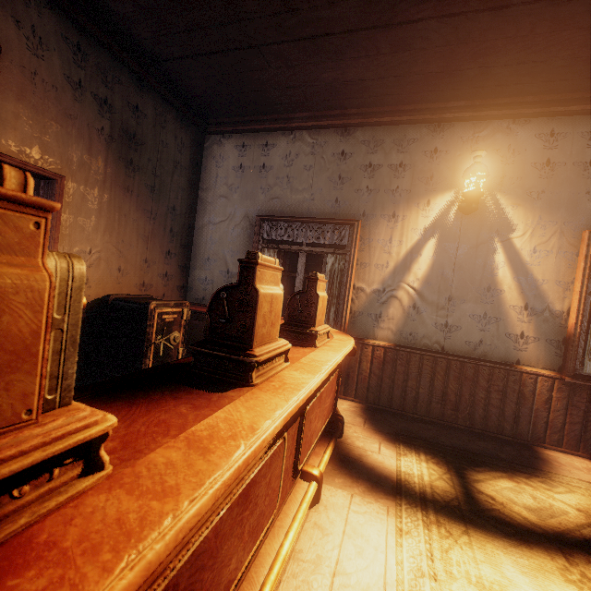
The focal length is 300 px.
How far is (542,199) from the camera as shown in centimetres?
340

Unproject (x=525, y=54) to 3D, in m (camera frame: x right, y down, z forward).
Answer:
(2.22, -2.32, 2.85)

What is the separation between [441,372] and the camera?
368 centimetres

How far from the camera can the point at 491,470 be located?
8.82ft

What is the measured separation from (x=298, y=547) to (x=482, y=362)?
117 inches

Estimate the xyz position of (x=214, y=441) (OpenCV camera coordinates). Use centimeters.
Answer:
(-23, 41, 83)

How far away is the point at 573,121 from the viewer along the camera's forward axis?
10.9ft

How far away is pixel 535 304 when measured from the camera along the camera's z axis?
11.2 feet

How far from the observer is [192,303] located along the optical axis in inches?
183

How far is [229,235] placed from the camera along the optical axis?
15.5ft

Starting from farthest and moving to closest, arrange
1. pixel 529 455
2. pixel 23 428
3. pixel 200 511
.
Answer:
pixel 529 455
pixel 200 511
pixel 23 428

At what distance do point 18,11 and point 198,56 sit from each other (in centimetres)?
157

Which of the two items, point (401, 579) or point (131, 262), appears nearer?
point (401, 579)

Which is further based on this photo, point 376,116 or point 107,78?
point 376,116

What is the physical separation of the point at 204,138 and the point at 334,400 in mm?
4554

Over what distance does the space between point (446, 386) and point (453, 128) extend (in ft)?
10.6

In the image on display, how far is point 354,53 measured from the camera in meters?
3.09

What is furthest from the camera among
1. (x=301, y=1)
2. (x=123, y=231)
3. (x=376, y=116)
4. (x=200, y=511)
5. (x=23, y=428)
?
(x=376, y=116)

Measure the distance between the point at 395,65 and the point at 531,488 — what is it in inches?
167

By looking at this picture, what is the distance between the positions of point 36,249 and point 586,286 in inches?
177

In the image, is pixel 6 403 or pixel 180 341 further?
pixel 180 341

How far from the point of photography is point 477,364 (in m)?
3.55

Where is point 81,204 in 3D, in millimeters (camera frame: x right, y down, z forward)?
(-2306, -981, 3188)
